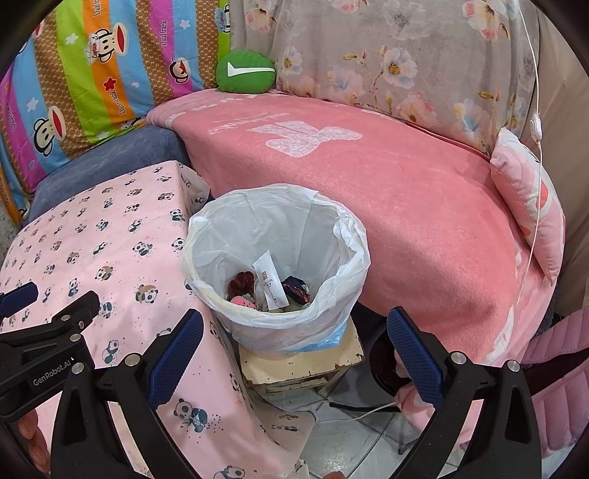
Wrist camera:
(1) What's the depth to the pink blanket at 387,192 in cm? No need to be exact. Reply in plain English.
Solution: The depth is 37 centimeters.
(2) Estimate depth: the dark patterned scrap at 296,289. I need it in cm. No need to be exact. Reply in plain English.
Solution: Looks like 45 centimeters.
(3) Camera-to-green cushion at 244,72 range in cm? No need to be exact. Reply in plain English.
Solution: Looks like 98 centimeters.
